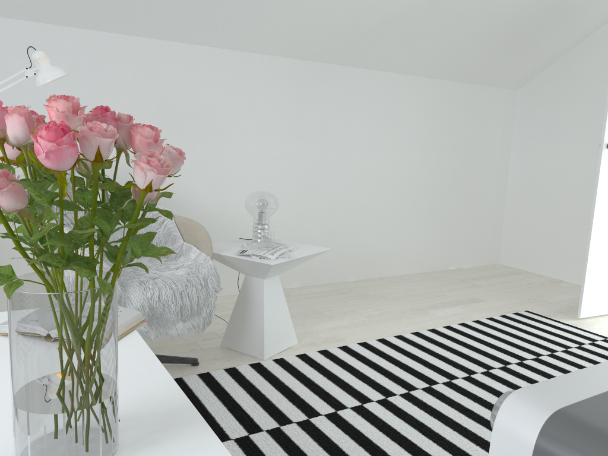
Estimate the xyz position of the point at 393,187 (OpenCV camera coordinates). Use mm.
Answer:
(719, -327, 4236)

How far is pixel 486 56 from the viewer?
415 cm

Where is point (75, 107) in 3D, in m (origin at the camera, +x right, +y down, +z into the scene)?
(-0.35, -0.18, 0.80)

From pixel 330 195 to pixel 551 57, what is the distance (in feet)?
7.42

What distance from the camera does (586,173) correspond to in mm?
4294

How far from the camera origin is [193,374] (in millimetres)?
2376

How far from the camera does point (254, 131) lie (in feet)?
11.6

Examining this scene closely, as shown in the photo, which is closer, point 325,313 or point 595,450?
point 595,450

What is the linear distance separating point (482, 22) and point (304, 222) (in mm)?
1893

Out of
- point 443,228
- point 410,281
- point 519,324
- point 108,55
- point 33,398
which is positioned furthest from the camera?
point 443,228

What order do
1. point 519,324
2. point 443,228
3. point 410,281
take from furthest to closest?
point 443,228, point 410,281, point 519,324

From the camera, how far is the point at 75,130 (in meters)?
0.80

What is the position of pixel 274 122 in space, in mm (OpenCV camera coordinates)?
(-201, -724, 3598)

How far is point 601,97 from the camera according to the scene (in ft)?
13.7

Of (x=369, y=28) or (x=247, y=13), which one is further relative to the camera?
(x=369, y=28)

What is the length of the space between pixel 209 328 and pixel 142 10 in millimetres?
1795

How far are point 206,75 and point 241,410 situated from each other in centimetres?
211

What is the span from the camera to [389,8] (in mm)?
3345

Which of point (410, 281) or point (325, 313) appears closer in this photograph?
point (325, 313)

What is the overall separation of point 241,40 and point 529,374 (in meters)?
2.52

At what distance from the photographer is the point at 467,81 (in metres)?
4.45

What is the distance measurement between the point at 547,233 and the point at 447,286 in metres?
1.19

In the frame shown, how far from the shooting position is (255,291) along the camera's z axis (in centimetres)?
265
